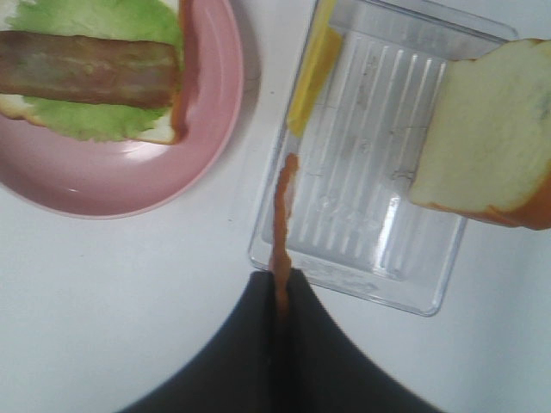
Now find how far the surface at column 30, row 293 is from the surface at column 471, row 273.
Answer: 343mm
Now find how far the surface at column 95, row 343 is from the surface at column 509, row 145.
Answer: 319mm
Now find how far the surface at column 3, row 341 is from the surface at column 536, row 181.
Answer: 380mm
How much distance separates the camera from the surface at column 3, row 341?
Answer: 338mm
